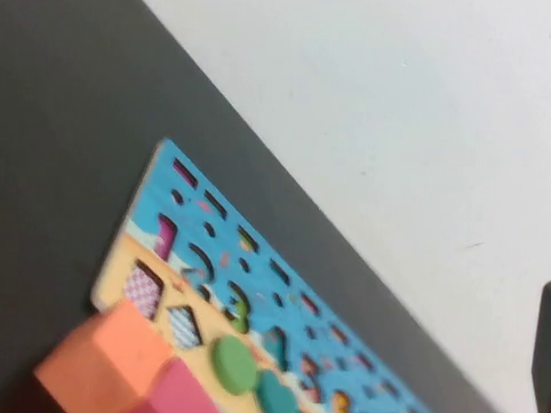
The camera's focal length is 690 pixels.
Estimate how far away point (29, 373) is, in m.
0.311
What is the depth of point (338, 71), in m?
0.701
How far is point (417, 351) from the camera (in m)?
0.785
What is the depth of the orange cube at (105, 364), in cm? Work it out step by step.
Real size ≈ 4.5 cm
Edge pixels: (75, 329), (138, 403)
Size in the image = √((138 - 75)² + (403 - 329)²) = 97 px
Depth = focal length · real size / size in the image = 690 · 4.5 / 97 = 32.0 cm
